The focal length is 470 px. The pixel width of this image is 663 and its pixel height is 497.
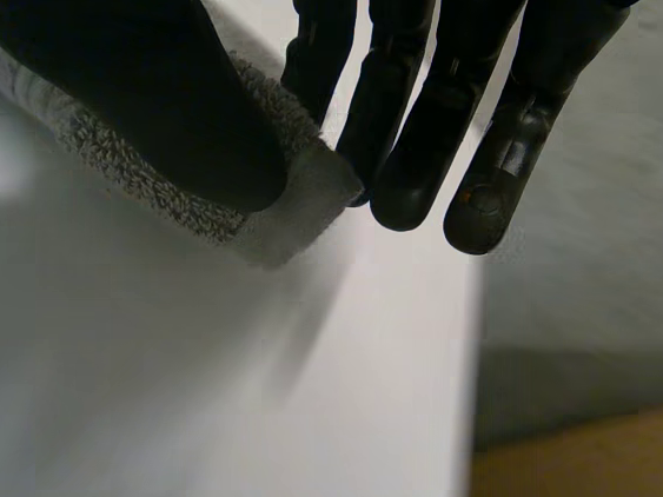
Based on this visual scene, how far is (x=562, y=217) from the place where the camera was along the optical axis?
2.146ft

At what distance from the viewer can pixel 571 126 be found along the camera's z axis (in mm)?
585

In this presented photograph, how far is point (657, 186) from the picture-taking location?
59.1cm

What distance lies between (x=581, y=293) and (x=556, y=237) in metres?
0.108

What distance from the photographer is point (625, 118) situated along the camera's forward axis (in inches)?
22.11

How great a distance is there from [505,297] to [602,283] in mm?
141

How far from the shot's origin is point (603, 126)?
57.4 centimetres

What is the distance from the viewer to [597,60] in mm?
538

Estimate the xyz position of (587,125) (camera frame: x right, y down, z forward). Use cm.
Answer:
(32.4, -15.6, 58.0)

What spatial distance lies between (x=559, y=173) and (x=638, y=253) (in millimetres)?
166

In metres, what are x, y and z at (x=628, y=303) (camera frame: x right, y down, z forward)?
(0.446, 0.082, 0.692)

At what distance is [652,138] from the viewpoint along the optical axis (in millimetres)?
564

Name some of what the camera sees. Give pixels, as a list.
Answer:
- towel (291, 198)

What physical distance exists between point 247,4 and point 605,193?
21.12 inches

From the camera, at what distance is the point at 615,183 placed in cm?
60.7
